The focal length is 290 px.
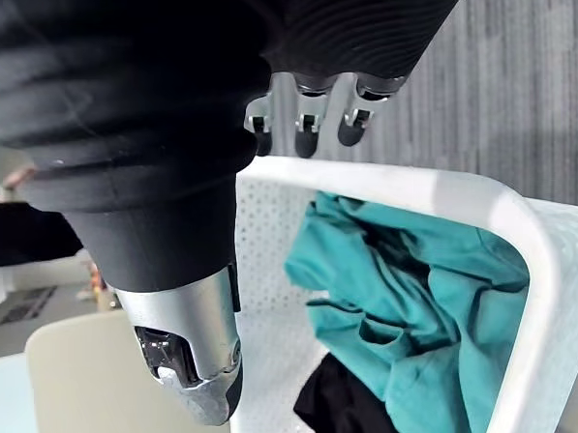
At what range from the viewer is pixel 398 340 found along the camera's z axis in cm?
19.7

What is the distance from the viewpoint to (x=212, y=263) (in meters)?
0.067

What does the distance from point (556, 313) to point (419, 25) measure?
10.0cm

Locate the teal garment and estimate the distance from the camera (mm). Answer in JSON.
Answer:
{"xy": [397, 305], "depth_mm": 200}

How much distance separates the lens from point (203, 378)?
0.079 meters

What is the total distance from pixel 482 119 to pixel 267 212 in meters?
0.491

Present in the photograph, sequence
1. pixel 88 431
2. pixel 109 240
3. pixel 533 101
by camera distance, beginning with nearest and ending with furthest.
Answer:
1. pixel 109 240
2. pixel 88 431
3. pixel 533 101

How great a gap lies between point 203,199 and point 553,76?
646mm

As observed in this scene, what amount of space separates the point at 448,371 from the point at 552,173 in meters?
0.488

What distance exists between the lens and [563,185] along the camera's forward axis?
1.577 feet

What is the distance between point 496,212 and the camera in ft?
0.339

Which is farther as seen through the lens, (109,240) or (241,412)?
(241,412)

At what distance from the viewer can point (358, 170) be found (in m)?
0.158

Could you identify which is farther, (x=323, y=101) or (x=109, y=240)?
(x=323, y=101)

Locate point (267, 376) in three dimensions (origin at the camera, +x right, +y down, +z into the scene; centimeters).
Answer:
(-2.6, 19.5, 34.5)

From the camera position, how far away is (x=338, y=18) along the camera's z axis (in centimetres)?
6.9

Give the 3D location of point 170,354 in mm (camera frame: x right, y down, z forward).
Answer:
(-30, 35, 71)

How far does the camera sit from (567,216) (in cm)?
11.7
